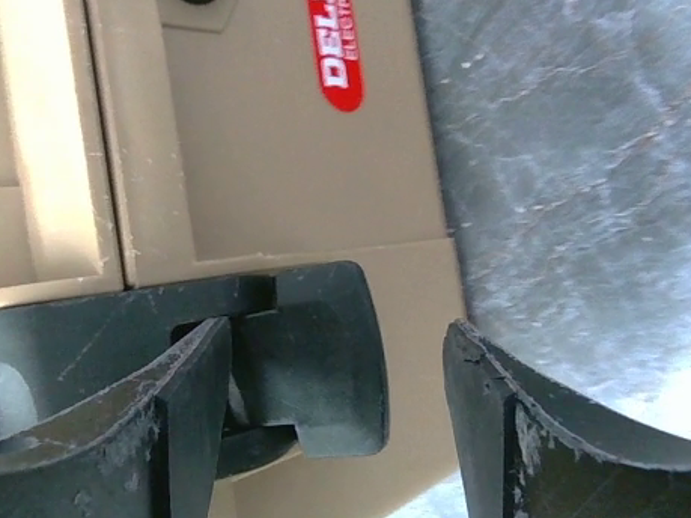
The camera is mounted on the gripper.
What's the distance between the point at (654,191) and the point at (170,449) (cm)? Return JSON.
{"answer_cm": 19.3}
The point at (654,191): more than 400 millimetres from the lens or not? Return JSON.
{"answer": false}
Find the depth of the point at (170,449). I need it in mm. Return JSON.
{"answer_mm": 96}
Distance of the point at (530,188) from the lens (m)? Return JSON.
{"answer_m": 0.254}
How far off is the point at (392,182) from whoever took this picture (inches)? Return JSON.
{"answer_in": 9.9}
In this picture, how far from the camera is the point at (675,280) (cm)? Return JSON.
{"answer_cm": 21.3}
